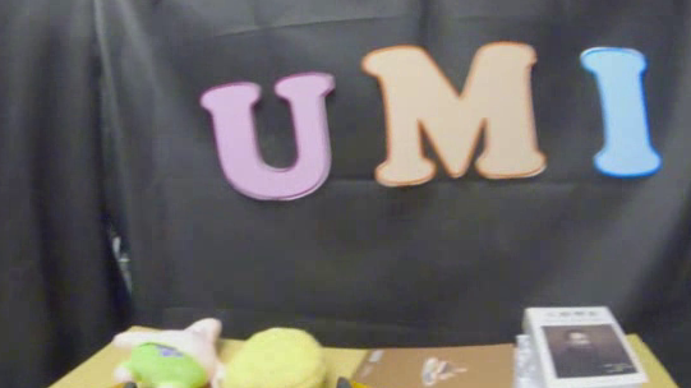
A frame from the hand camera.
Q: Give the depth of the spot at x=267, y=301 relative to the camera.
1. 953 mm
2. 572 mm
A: 1. 953 mm
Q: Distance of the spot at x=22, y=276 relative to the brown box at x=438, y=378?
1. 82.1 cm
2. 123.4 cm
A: 1. 82.1 cm
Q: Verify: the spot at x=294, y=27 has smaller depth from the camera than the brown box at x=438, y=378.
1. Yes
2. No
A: 2. No
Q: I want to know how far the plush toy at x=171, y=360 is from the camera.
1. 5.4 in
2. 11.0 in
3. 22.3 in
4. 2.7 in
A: 3. 22.3 in
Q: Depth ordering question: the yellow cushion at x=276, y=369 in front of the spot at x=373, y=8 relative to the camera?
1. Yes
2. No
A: 1. Yes
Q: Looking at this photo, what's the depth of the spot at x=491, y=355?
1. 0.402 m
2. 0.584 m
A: 2. 0.584 m
